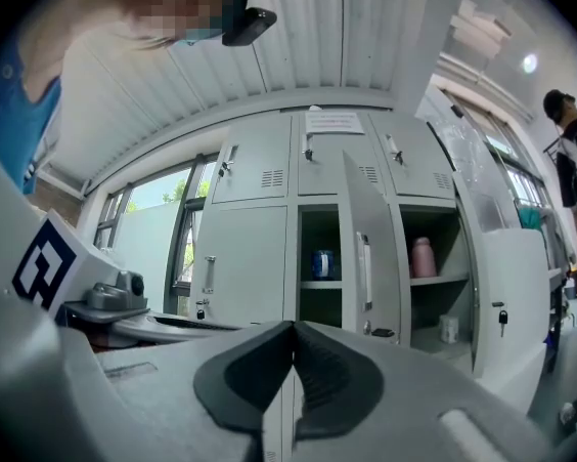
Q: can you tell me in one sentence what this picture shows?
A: a low, wide-angle view past dark gripper fingers of a tall grey metal cabinet with some doors open, with windows on both sides and part of a person's arm at the top left.
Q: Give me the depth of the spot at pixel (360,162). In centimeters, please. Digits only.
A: 45.3
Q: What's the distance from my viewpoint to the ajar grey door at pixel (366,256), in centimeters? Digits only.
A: 20.3
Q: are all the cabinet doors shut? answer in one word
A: no
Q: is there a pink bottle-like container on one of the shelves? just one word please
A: yes
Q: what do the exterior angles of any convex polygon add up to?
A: 360 degrees
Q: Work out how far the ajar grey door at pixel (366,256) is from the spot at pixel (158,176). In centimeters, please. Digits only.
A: 284.5
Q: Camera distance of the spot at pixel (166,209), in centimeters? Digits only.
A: 163.2
